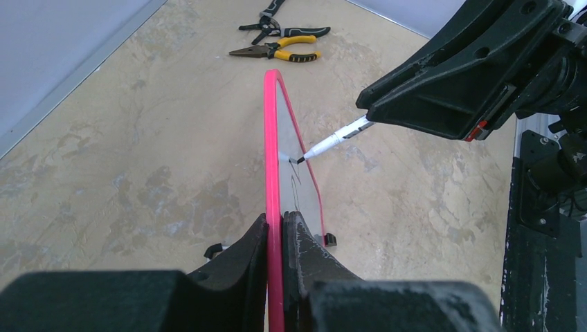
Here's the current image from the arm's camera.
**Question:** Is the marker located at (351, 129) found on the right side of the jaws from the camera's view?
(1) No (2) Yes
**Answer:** 2

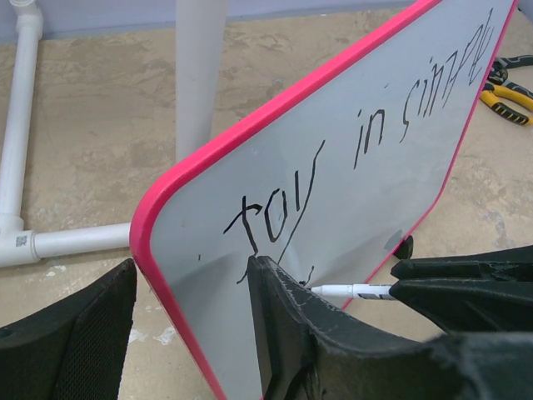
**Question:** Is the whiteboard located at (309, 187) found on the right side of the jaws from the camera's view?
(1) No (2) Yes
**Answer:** 2

